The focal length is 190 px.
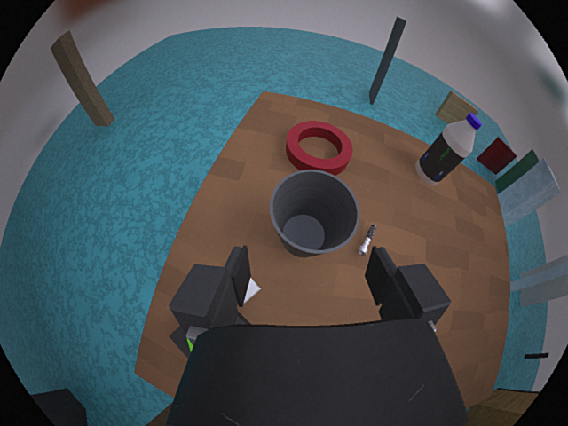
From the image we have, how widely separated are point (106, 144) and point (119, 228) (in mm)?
1051

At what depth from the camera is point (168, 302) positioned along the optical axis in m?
0.212

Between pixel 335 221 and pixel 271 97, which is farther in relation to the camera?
pixel 271 97

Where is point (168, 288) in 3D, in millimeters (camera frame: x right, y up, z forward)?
(-158, -104, 219)

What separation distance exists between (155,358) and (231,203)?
26.0 centimetres

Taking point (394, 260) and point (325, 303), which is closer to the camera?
point (325, 303)

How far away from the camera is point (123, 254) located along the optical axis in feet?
2.866

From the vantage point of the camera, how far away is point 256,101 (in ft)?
1.263

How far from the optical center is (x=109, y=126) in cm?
135.4

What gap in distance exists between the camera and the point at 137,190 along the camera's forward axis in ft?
3.455

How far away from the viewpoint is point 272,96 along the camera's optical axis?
39.7 cm

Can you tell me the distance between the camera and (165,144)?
1.226 meters

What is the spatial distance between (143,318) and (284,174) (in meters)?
1.075

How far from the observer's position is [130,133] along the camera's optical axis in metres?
1.288

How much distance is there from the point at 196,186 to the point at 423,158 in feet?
3.670

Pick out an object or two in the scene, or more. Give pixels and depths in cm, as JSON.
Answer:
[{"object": "cup", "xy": [313, 213], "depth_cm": 26.4}, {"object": "bottle", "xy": [447, 150], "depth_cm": 24.1}, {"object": "bolt", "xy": [366, 241], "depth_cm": 25.1}]

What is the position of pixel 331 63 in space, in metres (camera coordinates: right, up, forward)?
(0.619, 1.951, 1.962)

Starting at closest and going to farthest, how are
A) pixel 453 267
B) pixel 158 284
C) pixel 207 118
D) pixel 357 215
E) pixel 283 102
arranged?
pixel 357 215 < pixel 158 284 < pixel 453 267 < pixel 283 102 < pixel 207 118
